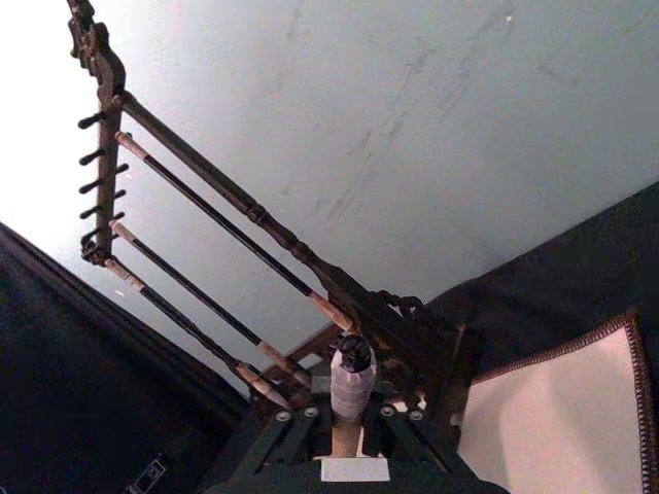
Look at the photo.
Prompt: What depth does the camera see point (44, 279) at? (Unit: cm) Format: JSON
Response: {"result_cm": 109.2}

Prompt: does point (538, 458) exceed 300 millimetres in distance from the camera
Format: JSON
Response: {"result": false}

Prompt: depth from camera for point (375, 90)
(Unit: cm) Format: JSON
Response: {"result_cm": 34.5}

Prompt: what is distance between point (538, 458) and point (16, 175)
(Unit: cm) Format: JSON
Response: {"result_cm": 103.6}

